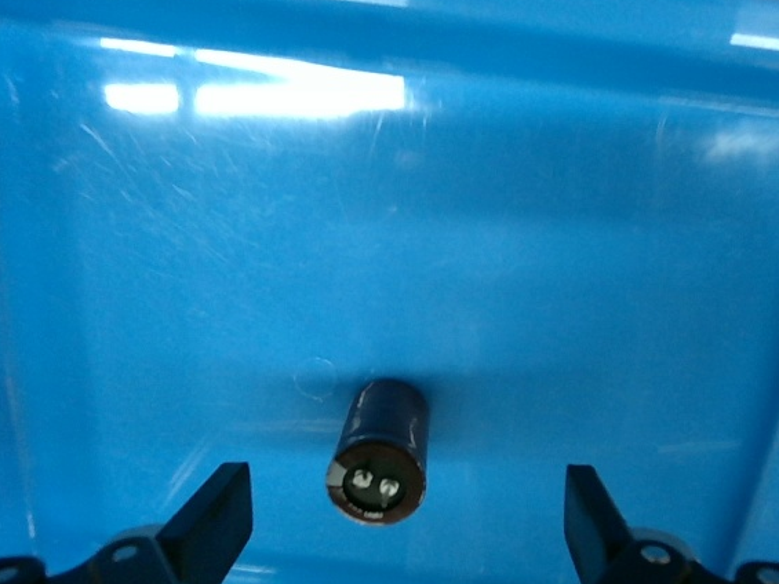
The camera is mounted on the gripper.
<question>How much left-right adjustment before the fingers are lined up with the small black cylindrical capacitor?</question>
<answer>left 8 mm</answer>
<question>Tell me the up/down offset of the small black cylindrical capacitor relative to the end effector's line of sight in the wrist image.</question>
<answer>up 16 mm</answer>
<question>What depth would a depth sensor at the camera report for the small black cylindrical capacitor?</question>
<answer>156 mm</answer>
